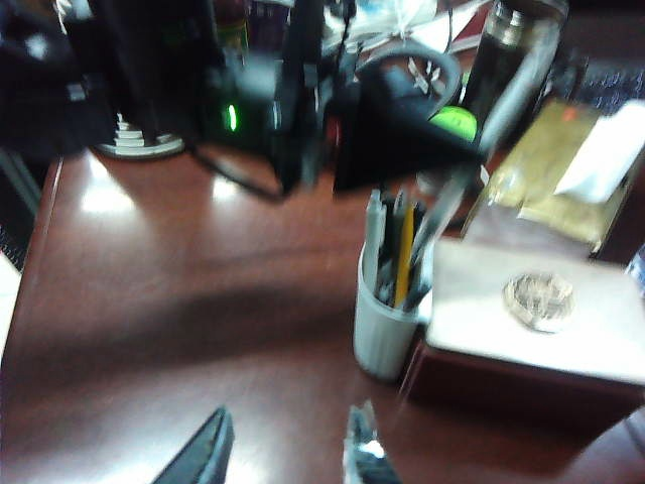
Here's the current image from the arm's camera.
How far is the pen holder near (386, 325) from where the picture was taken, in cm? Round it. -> 31 centimetres
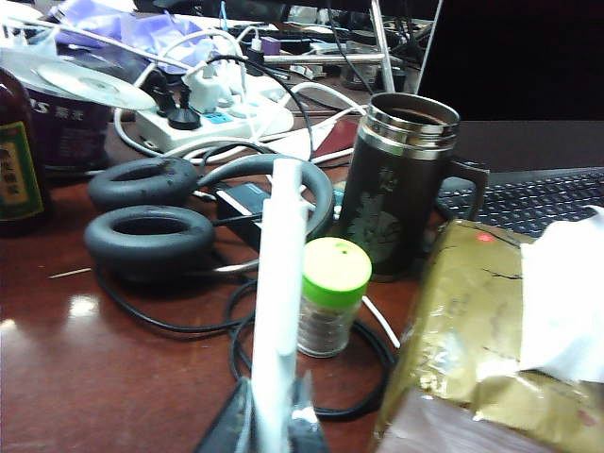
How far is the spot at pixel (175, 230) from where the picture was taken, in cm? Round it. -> 36 centimetres
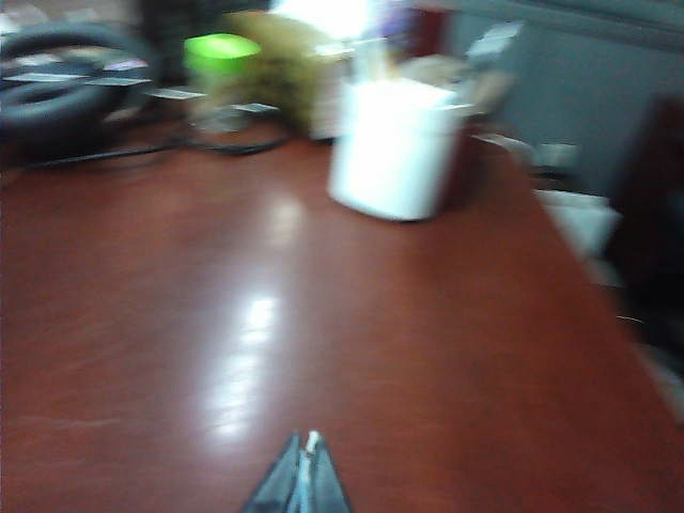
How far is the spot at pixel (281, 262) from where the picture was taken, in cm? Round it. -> 34 centimetres
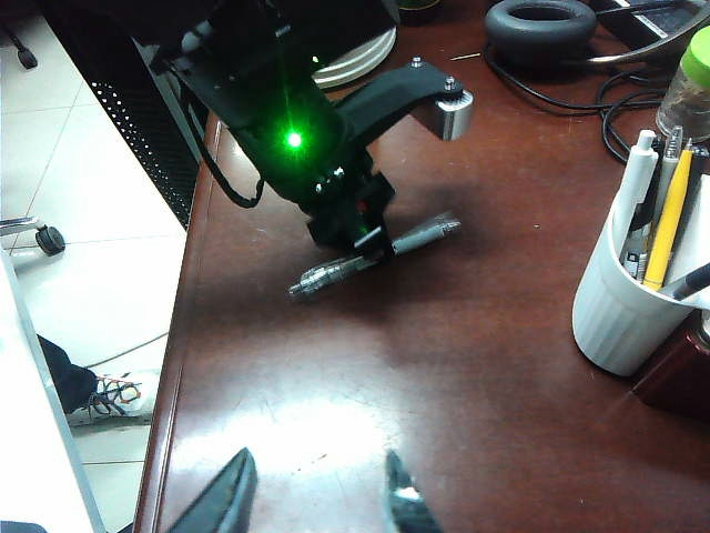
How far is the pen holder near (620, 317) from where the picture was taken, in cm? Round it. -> 28 centimetres
